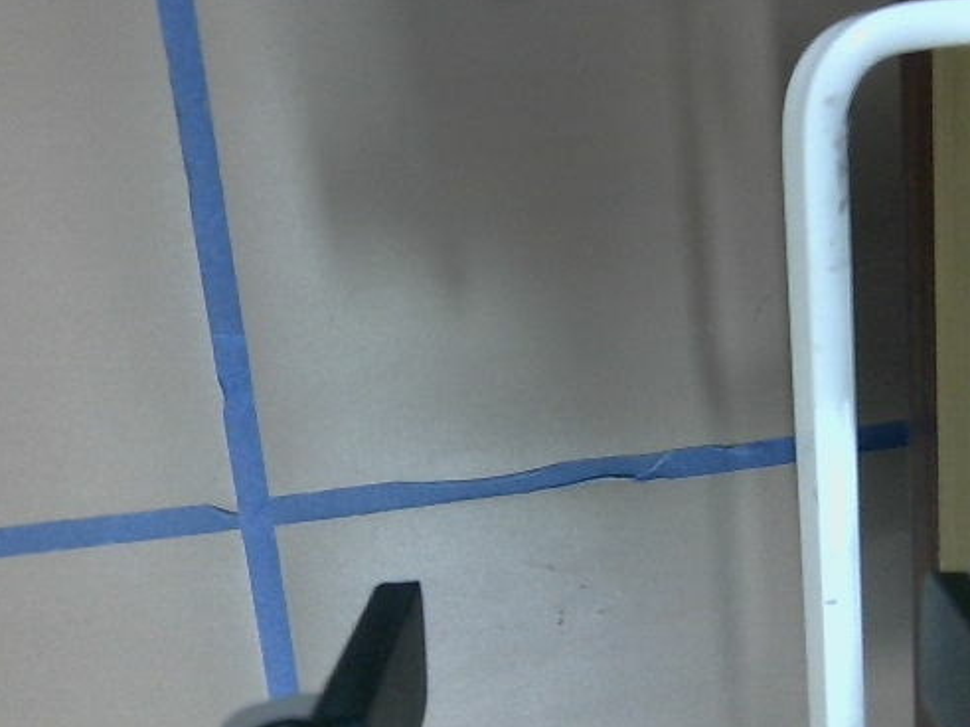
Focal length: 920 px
Fingertips to the white handle, what's the distance, in meters? A rough figure will do.
From the end effector fingertips to the white handle it is 0.09 metres.
